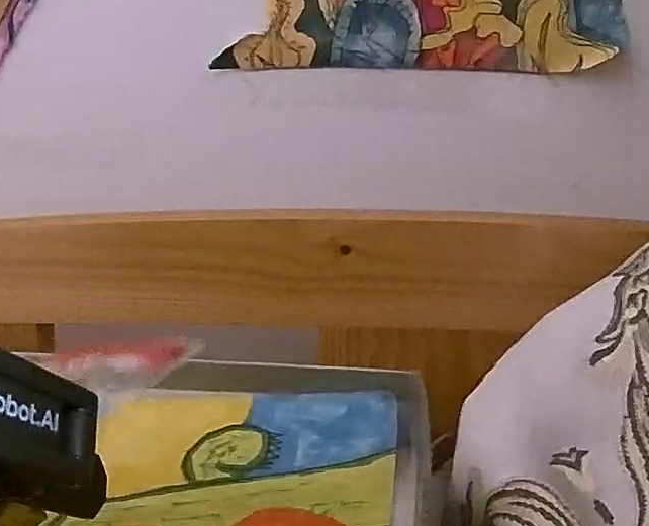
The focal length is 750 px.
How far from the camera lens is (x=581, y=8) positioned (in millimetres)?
408

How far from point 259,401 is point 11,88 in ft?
0.854

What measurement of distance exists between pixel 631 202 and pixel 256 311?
0.220m

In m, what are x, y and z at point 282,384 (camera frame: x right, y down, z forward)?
(-0.019, 0.054, 0.334)

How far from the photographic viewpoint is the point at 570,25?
408mm

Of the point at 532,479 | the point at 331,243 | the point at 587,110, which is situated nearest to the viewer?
the point at 532,479

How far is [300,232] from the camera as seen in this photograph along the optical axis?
349 mm

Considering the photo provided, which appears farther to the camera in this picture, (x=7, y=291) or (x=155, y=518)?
(x=7, y=291)

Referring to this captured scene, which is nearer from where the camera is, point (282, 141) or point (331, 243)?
point (331, 243)

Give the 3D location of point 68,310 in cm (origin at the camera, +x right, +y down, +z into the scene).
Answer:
(-12.7, 2.1, 36.2)

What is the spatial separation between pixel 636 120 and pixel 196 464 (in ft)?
0.998

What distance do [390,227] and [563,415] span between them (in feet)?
0.501

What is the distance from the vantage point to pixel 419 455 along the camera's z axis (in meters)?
0.254

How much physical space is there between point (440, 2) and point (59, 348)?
0.927 feet

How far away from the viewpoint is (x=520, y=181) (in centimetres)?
41.0

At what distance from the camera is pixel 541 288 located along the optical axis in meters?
0.339

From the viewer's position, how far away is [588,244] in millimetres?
337

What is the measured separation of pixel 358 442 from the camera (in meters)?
0.305

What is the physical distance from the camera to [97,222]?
1.183ft

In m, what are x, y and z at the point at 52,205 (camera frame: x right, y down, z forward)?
(-0.161, -0.038, 0.432)

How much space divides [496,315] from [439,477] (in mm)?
128

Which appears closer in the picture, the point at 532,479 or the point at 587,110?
the point at 532,479

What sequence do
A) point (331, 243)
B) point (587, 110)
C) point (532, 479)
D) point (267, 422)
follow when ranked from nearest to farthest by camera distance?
1. point (532, 479)
2. point (267, 422)
3. point (331, 243)
4. point (587, 110)
